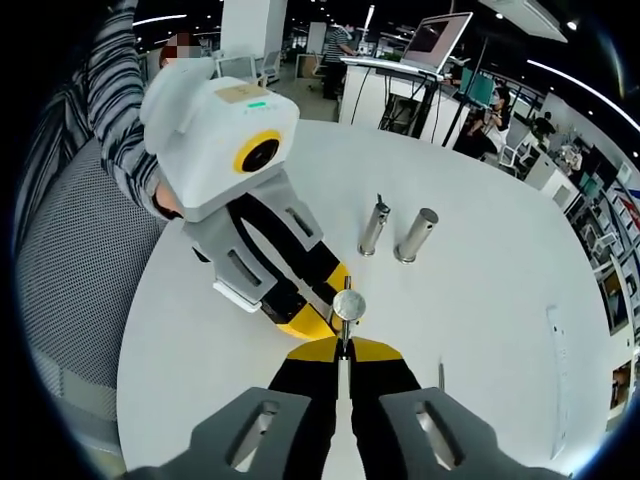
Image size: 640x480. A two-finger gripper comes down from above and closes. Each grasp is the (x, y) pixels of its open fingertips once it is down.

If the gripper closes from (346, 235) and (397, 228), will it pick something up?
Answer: Yes

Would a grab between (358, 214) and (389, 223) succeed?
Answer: Yes

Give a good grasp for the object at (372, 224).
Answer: [[347, 228], [393, 223]]

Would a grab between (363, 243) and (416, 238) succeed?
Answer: No

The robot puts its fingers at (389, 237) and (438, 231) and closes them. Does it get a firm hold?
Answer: Yes

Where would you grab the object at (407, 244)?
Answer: [[399, 224], [433, 248]]

